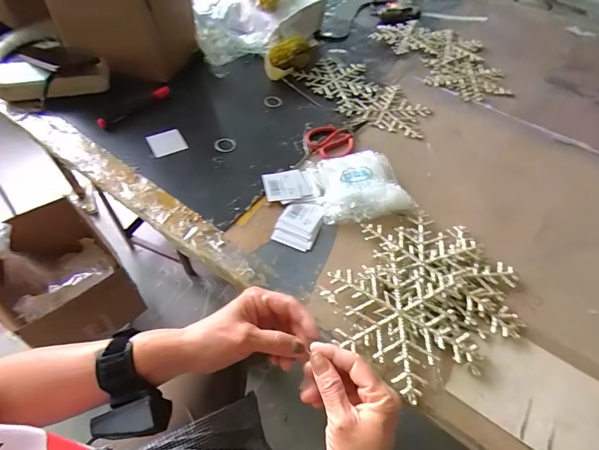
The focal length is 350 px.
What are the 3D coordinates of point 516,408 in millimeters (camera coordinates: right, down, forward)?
(231, 195, 372)

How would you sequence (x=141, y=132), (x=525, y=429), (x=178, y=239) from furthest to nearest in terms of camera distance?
(x=141, y=132) → (x=178, y=239) → (x=525, y=429)

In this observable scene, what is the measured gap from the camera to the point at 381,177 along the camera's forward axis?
536mm

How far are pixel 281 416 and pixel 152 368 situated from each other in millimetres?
772

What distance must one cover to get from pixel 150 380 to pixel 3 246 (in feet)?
2.49

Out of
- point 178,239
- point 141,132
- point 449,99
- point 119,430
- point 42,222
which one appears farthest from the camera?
point 42,222

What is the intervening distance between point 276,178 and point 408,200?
0.673 feet

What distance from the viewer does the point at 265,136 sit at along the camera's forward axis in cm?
61.8

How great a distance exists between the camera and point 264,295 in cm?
33.7

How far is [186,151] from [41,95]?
30.5 centimetres

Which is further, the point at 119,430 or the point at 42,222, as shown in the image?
the point at 42,222

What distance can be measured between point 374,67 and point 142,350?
734 millimetres

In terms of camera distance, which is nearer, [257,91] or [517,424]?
[517,424]

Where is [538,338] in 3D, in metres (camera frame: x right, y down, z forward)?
(0.291, 0.137, 0.425)

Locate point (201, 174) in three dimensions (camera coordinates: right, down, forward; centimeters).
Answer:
(-15.3, -8.0, 55.0)

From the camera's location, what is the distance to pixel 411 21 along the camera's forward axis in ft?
3.00

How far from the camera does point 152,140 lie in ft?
1.93

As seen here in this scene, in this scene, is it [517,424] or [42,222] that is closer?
[517,424]

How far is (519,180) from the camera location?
1.850 feet

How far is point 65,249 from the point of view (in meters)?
1.10

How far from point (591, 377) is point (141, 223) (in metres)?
1.19

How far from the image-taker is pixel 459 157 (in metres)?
0.61

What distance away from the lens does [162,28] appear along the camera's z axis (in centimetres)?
65.6
